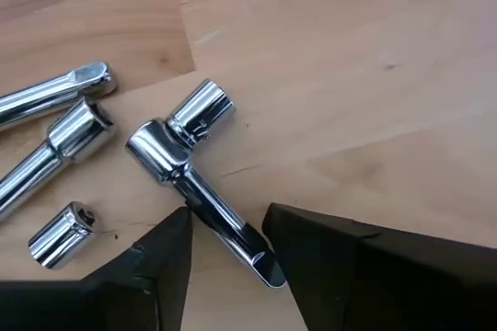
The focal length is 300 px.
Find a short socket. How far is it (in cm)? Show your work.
Position in the image: (59, 236)
Edge pixels: (50, 221), (77, 250)
Apparent span = √((77 - 50)² + (250 - 221)²) = 40 px
Actual span ≈ 1.4 cm
Distance from the camera = focal length · actual span / apparent span = 300 · 1.4 / 40 = 10.5 cm
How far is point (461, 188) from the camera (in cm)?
9.9
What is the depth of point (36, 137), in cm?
11.3
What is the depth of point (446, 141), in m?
0.100
